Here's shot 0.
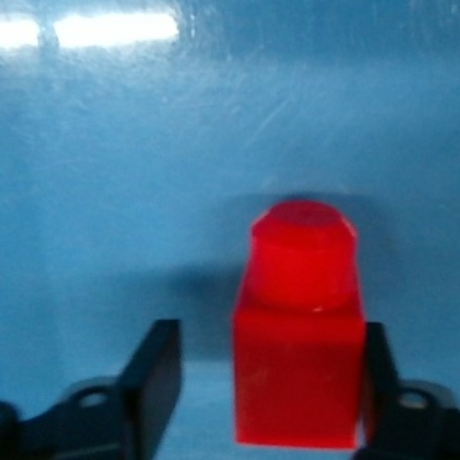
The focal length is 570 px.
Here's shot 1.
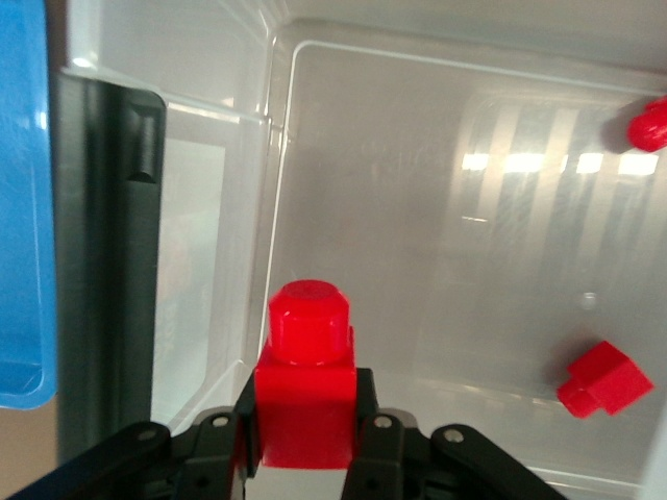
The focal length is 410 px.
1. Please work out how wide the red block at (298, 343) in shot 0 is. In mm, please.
About 31 millimeters.
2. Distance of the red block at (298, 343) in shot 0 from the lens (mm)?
About 131 millimeters.
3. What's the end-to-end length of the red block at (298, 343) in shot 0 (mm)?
About 61 millimeters.
